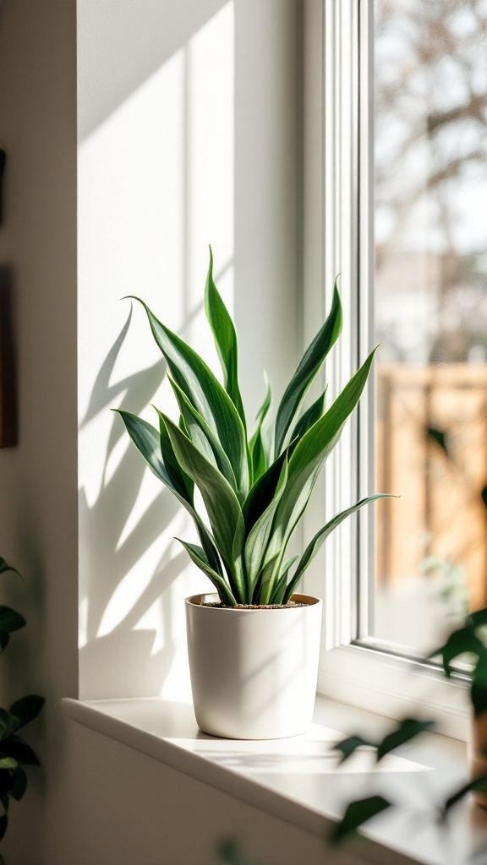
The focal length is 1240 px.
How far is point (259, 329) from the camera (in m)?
1.557
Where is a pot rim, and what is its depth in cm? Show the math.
Pixel: (248, 609)
Opposite edges: (184, 602), (321, 602)
Span in pixels = 321 − 184 = 137 px
Physical span ≈ 15.4 cm
Depth = focal length × physical span ÷ span in pixels = 1240 × 15.4 ÷ 137 = 139.4 cm
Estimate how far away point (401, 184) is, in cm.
146.6
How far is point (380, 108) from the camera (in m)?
1.499
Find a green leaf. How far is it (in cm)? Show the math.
Pixel: (314, 458)
Opposite edges: (267, 560), (374, 349)
Span in pixels = √((374 − 267)² + (560 − 349)²) = 237 px
Physical span ≈ 25.0 cm
Depth = focal length × physical span ÷ span in pixels = 1240 × 25.0 ÷ 237 = 130.8 cm
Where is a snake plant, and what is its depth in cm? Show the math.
Pixel: (241, 459)
Opposite edges: (210, 249), (259, 605)
Span in pixels = √((259 − 210)² + (605 − 249)²) = 359 px
Physical span ≈ 39.2 cm
Depth = focal length × physical span ÷ span in pixels = 1240 × 39.2 ÷ 359 = 135.4 cm
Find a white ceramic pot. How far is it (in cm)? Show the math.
Pixel: (253, 667)
Opposite edges: (244, 608), (262, 737)
Span in pixels = √((262 − 244)² + (737 − 608)²) = 130 px
Physical span ≈ 13.9 cm
Depth = focal length × physical span ÷ span in pixels = 1240 × 13.9 ÷ 130 = 132.6 cm
